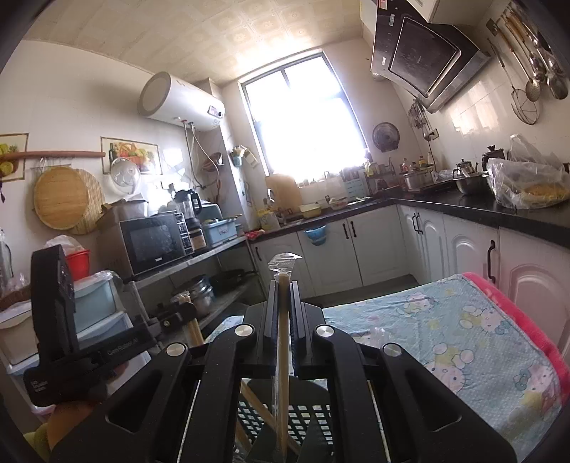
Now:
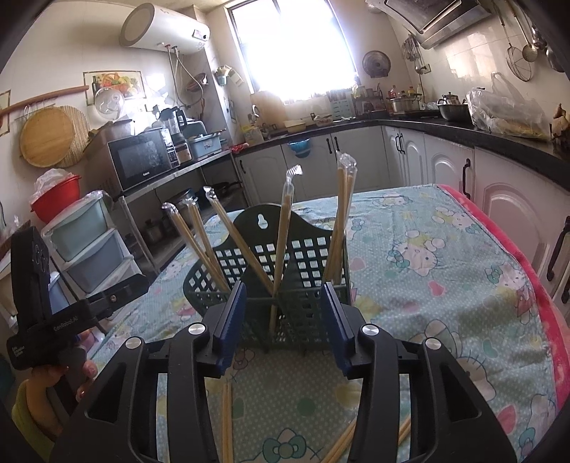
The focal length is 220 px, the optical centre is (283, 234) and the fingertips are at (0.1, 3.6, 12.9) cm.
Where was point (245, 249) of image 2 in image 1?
[261, 407]
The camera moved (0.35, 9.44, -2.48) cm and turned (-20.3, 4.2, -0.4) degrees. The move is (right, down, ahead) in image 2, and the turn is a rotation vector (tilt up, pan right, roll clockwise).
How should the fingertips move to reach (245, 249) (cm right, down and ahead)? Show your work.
In image 1: (261, 407)
Lens distortion: too large to triangulate
Depth: about 24.8 cm
Right of the camera = (x - centre x) * depth / focal length = (245 - 283) * 24.8 / 220 = -4.3 cm
Down from the camera = (y - centre y) * depth / focal length = (249 - 234) * 24.8 / 220 = 1.7 cm
Offset = (right, down, depth) - fingertips = (-4.3, 1.7, 24.8) - (0.1, 3.6, 12.9) = (-4.4, -1.9, 11.9) cm
Is that point where the fingertips would close? no
